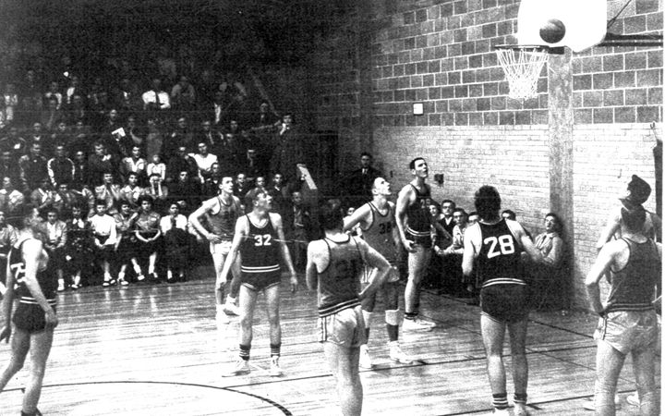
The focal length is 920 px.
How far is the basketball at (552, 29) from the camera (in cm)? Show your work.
Edges: (539, 31), (565, 31)
Actual span ≈ 22.0 cm
Apparent span = 565 − 539 = 26 px
Depth = focal length × actual span ÷ apparent span = 920 × 22.0 ÷ 26 = 778.5 cm
